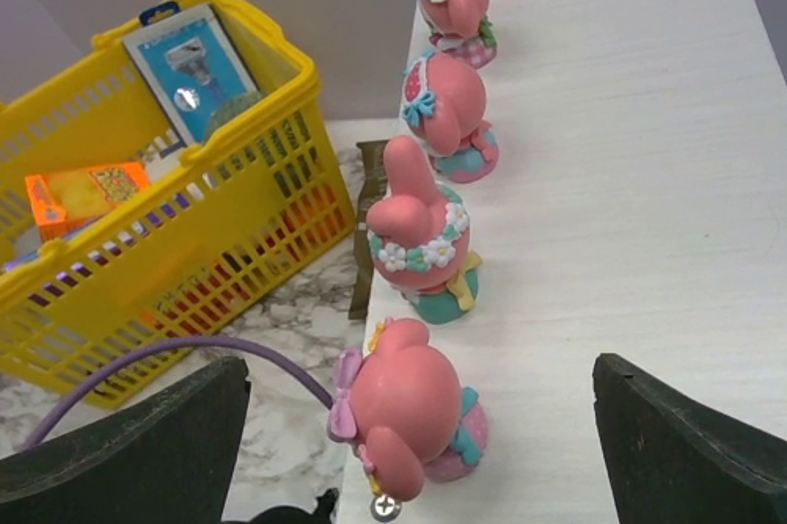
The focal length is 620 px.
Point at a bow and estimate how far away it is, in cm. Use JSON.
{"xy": [341, 429], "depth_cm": 19.3}
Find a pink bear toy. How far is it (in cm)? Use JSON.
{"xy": [415, 427], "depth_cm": 18.9}
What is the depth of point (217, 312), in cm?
73.1
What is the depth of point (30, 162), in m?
0.758
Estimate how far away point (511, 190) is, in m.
0.301
